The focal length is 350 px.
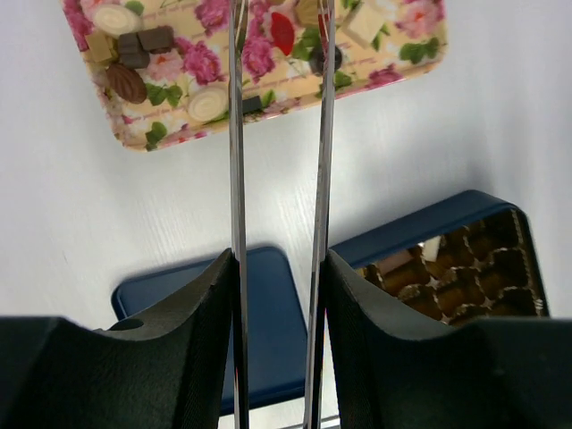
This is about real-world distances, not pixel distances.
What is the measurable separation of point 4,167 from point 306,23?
0.297 meters

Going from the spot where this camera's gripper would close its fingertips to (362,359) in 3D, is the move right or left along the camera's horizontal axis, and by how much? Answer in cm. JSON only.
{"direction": "right", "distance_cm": 1.8}

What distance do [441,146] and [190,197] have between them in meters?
0.244

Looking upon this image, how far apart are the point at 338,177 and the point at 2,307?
36.7 centimetres

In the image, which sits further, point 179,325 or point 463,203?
point 463,203

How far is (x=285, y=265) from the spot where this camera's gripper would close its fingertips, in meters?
0.210

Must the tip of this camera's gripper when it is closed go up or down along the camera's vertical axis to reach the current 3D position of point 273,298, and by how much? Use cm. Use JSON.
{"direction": "down", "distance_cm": 6.7}

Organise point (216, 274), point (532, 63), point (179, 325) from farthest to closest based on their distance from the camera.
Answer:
1. point (532, 63)
2. point (216, 274)
3. point (179, 325)

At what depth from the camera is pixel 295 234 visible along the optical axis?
35.0cm

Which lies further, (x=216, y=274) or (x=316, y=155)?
(x=316, y=155)

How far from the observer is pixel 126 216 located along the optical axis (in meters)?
0.336

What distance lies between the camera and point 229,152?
32.4cm

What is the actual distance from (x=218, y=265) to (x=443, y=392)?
9.0 centimetres

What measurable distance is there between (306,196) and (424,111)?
0.135 meters

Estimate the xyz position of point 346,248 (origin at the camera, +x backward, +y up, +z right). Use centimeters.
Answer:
(-33.7, -3.1, 5.7)

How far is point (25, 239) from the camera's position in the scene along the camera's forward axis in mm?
338

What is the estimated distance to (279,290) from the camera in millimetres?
365

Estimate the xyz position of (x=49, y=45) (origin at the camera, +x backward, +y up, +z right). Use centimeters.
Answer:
(-29.0, 14.3, -19.9)

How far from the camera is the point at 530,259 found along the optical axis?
31.1 centimetres

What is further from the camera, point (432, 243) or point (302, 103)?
point (432, 243)

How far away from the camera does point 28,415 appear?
0.099ft

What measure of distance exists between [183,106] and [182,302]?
10.11 inches

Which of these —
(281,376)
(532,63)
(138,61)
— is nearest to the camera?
(138,61)

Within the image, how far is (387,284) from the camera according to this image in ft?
1.106

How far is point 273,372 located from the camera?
39.6 cm

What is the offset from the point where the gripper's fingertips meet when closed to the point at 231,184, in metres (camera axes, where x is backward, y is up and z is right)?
(-0.178, 0.048, -0.049)

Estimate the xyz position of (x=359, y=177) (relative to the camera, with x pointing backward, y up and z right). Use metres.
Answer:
(-0.337, 0.037, 0.070)
